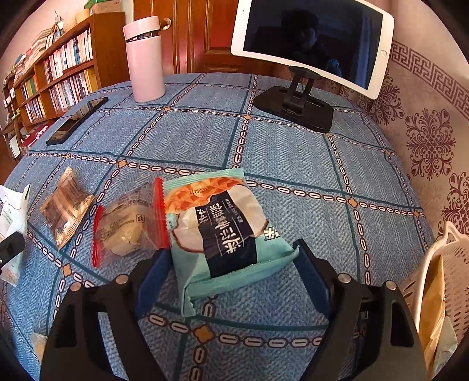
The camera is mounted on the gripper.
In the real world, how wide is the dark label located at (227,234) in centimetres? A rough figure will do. ~3 cm
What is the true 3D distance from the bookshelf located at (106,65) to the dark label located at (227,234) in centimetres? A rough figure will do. ~100 cm
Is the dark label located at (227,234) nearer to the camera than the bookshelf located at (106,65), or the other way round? the dark label
